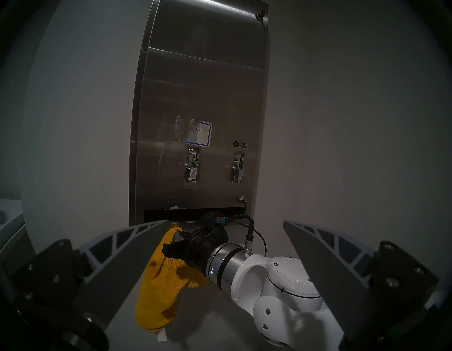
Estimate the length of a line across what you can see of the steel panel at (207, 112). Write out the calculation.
Actual size ≈ 32.1 cm
Edges: (132, 108), (263, 116)
Size in the image = √((263 - 132)² + (116 - 108)²) = 131 px
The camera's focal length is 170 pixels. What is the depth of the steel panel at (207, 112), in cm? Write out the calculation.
Distance = focal length · actual size / size in the image = 170 · 32.1 / 131 = 41.7 cm
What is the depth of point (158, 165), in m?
0.371
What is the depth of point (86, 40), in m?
0.297
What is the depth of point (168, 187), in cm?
38.6
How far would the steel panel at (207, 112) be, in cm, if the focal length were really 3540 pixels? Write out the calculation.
Distance = focal length · actual size / size in the image = 3540 · 32.1 / 131 = 867.4 cm
